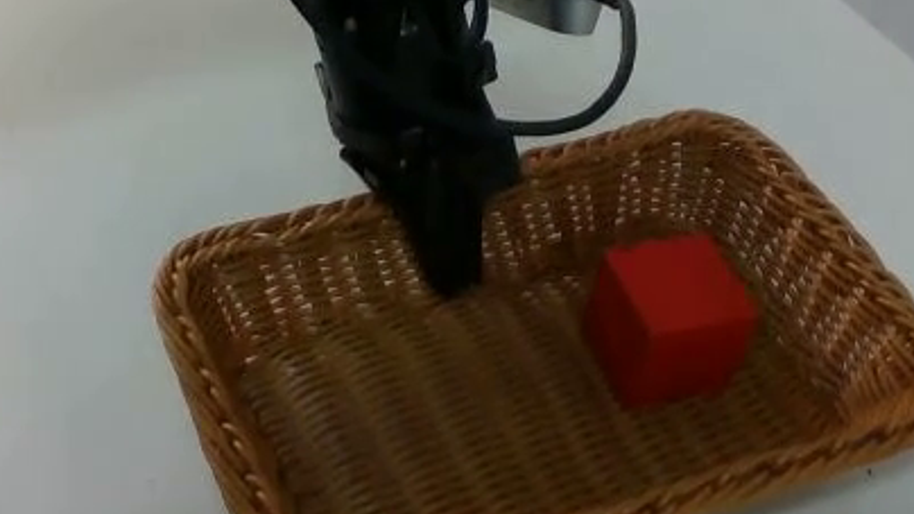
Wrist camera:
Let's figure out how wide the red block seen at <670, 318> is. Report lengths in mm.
76 mm.

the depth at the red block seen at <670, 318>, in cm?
56.4 cm.

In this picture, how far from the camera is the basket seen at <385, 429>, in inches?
23.0 in.

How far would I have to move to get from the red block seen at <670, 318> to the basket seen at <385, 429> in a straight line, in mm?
127 mm.

